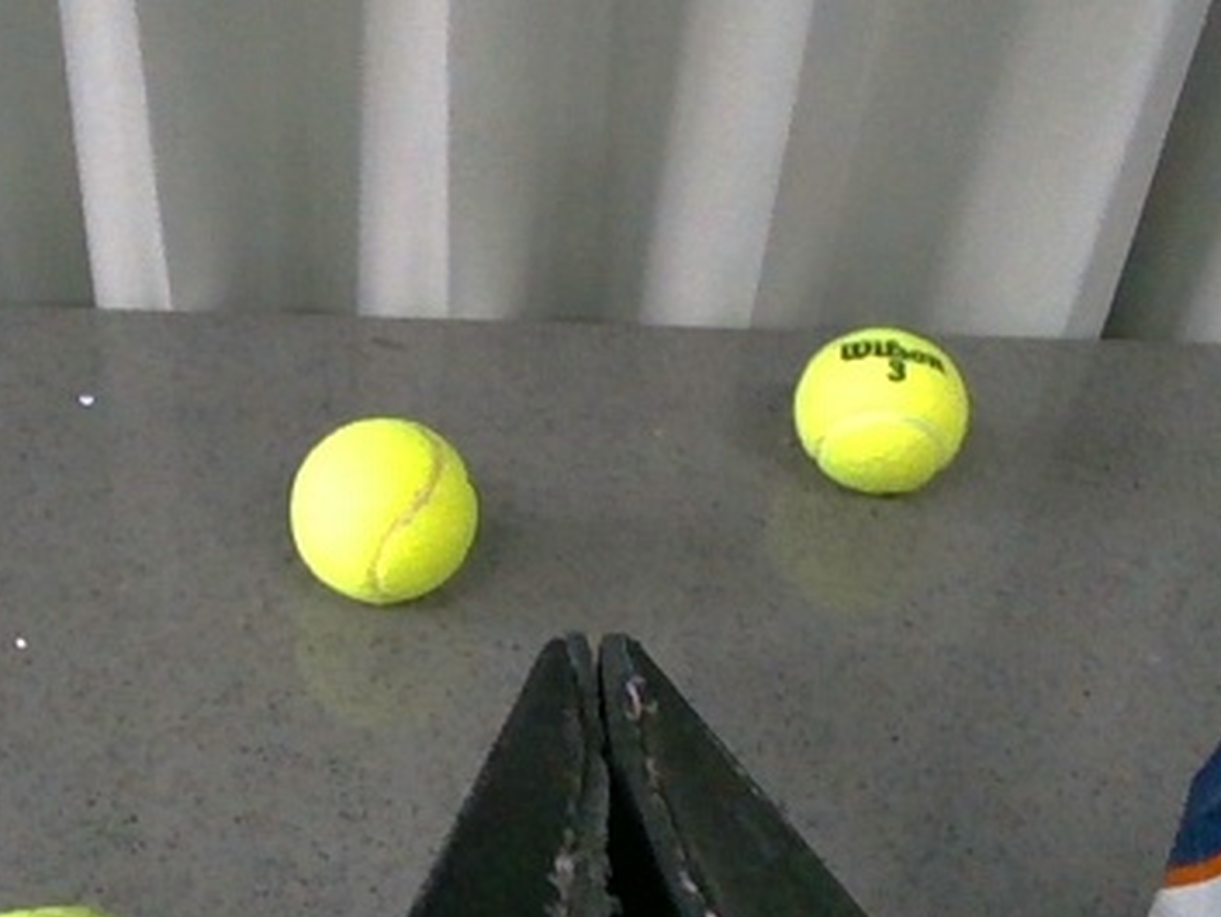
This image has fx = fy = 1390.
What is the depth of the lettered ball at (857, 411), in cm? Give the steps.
Physical size: about 6.8 cm
Edges: (793, 411), (966, 411)
Apparent size = 966 - 793 = 173 px
Depth = focal length * physical size / apparent size = 1390 * 6.8 / 173 = 54.6 cm
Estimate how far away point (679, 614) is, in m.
0.516
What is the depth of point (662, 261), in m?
0.683
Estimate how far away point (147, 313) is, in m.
0.686
